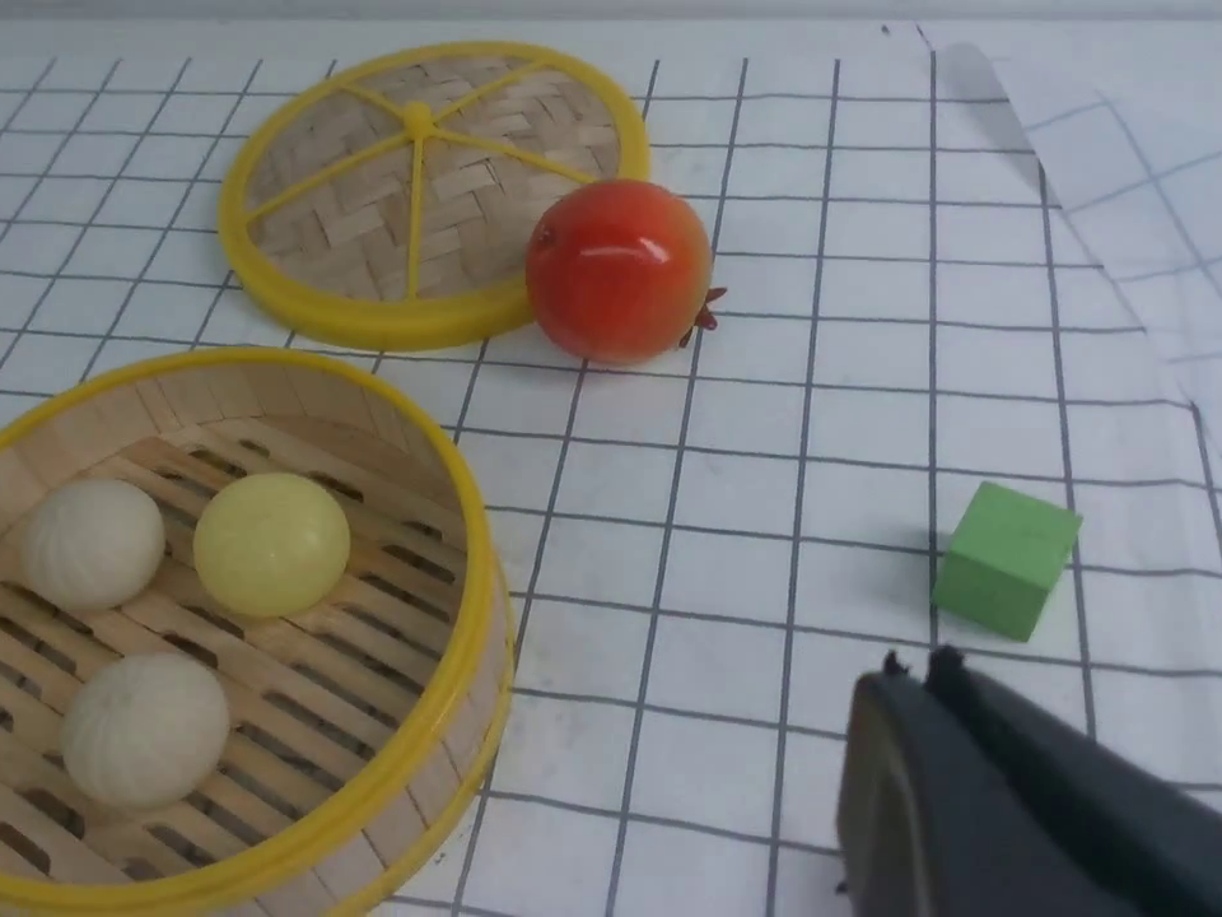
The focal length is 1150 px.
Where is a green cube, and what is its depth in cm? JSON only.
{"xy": [1004, 557], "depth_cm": 38.0}
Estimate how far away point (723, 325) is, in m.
0.52
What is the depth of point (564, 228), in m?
0.47
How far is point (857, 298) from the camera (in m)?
0.51
